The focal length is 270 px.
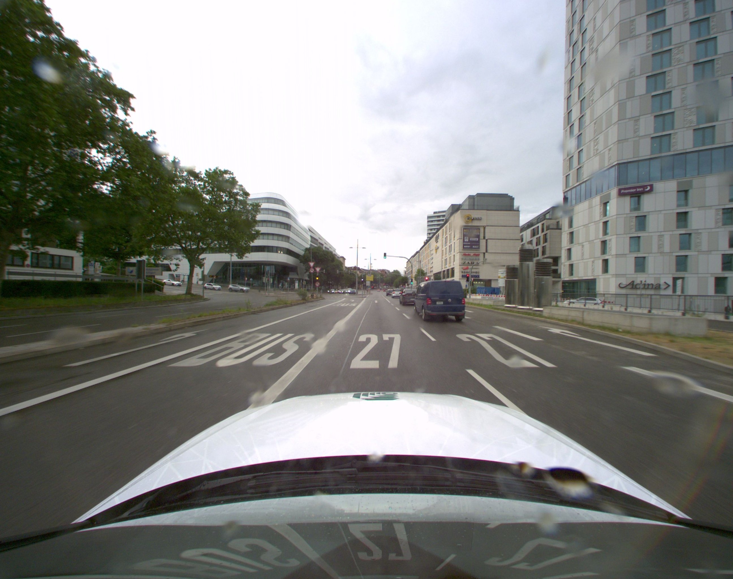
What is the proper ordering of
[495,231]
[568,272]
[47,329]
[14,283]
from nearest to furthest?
[47,329] → [14,283] → [568,272] → [495,231]

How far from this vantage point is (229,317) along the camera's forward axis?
563 inches

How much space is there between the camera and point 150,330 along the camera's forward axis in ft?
30.8

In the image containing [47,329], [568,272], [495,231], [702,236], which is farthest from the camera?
[495,231]

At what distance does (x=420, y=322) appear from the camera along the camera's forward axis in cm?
1281

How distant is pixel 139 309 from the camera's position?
22.1 meters

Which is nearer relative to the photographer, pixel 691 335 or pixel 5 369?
pixel 5 369

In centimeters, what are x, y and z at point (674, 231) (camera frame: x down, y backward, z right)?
(-745, -3699, 4088)

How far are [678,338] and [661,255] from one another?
1700 inches

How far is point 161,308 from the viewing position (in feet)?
79.3

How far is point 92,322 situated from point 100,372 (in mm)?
13108

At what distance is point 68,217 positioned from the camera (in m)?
16.5

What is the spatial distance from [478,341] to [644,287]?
46.3m

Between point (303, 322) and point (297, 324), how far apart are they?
719 mm

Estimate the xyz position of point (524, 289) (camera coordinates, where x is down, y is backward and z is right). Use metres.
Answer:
(0.08, -17.30, 9.66)

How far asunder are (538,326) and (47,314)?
26662 mm

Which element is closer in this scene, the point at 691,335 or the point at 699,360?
the point at 699,360

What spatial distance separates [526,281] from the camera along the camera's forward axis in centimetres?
1724

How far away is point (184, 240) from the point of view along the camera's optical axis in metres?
35.4

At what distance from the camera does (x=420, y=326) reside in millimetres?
11227

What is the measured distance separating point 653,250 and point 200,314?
5379 cm

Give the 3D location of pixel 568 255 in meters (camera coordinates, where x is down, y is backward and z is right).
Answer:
(-5.82, -50.44, 36.21)

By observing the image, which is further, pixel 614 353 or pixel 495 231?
pixel 495 231
